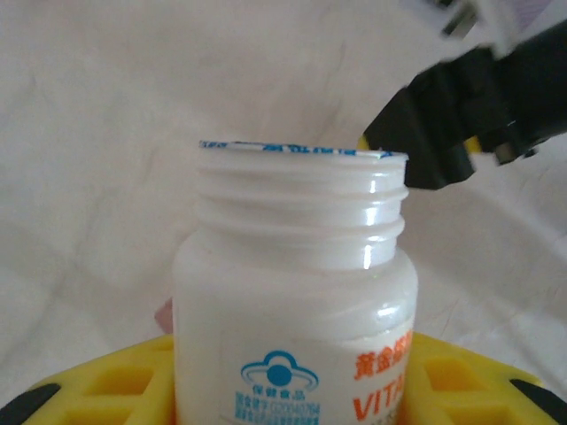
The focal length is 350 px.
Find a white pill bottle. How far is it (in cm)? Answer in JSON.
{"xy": [296, 292], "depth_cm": 5.1}
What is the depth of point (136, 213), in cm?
29.5
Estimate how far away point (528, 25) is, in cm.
54.6
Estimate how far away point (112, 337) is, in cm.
25.1
